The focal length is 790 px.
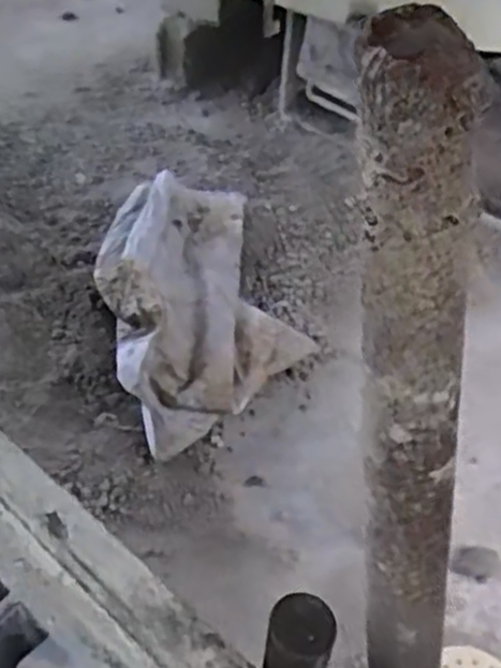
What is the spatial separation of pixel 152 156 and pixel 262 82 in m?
0.45

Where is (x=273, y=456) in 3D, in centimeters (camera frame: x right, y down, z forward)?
(4.0, 22.3, 145.6)

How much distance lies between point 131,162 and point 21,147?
305 mm

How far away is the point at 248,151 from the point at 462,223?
1895 mm

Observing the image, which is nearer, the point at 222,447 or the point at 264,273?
the point at 222,447

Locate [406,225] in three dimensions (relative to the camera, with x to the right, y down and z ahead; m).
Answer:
(0.051, -0.036, 0.266)

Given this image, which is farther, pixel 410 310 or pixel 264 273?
pixel 264 273

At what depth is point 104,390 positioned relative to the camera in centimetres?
149.2

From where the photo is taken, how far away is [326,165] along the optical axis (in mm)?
2073

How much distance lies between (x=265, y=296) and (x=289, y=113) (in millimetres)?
680

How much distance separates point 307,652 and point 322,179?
1753 mm

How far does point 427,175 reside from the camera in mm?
252

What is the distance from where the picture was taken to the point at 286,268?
5.742 ft

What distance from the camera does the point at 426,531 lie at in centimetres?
37.0

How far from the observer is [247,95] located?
231.0 centimetres

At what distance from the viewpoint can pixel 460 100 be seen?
0.24m

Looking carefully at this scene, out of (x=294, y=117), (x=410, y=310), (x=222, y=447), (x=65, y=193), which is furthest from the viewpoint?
(x=294, y=117)

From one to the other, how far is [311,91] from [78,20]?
1.08 metres

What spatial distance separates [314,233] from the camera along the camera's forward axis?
6.035 feet

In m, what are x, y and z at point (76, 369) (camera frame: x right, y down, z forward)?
(-0.336, 0.068, 1.506)

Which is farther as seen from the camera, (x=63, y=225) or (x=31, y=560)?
(x=63, y=225)

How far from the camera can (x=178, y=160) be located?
2.00 meters

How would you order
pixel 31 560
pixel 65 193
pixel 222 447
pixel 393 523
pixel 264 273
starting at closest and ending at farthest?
pixel 393 523 < pixel 31 560 < pixel 222 447 < pixel 264 273 < pixel 65 193
